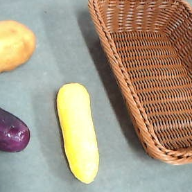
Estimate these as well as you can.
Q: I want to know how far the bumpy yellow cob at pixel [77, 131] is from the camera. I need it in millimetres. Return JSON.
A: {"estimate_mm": 374}
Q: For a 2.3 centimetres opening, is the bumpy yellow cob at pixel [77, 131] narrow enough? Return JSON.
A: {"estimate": false}
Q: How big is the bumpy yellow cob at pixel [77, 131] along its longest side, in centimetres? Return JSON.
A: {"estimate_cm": 13}
